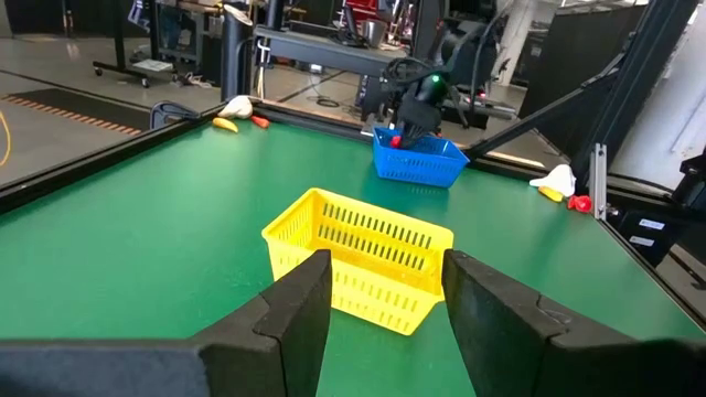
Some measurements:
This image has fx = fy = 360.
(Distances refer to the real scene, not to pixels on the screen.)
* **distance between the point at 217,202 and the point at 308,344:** 404 millimeters
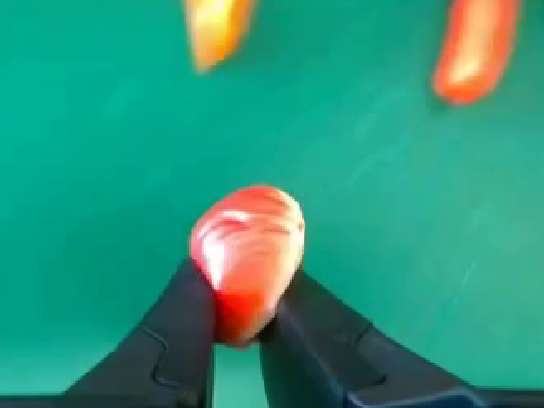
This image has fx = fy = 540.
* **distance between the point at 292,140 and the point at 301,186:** 16 millimeters
